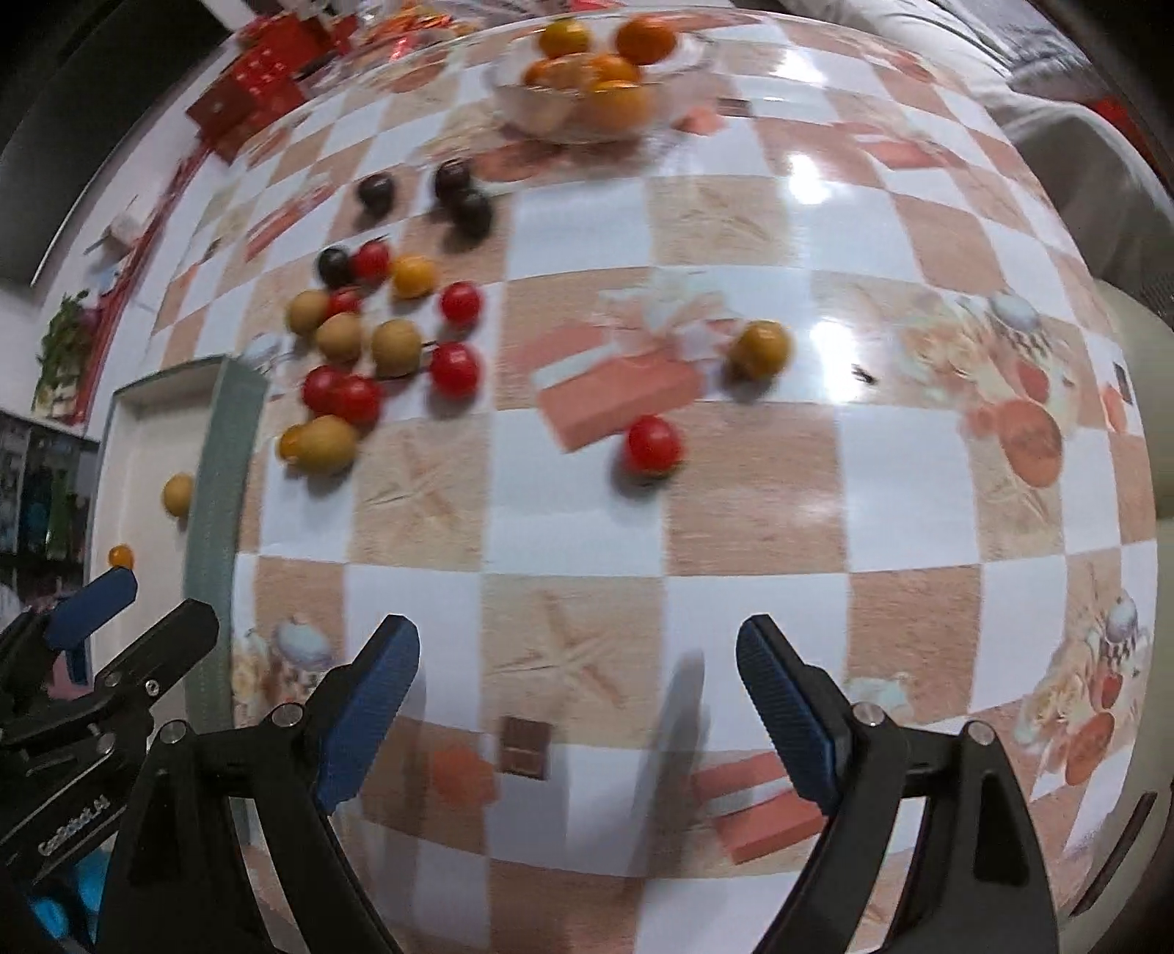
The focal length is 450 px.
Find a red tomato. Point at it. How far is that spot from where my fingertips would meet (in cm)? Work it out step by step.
Where the fingertips would meet: at (580, 626), depth ≈ 12.9 cm
Red tomato: at (652, 444), depth ≈ 14.4 cm
Ahead = object depth − fingertip depth = 14.4 − 12.9 = 1.5 cm
Right of the fingertips ≈ 2.3 cm
Down from the fingertips ≈ -5.5 cm
Straight-line distance = √(ahead² + right² + down²) = √(1.5² + 2.3² + (-5.5)²) = 6.1 cm
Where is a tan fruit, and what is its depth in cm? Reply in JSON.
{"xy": [761, 348], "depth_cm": 14.0}
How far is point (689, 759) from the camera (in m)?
0.138
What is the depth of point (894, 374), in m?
0.145
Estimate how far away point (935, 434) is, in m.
0.138
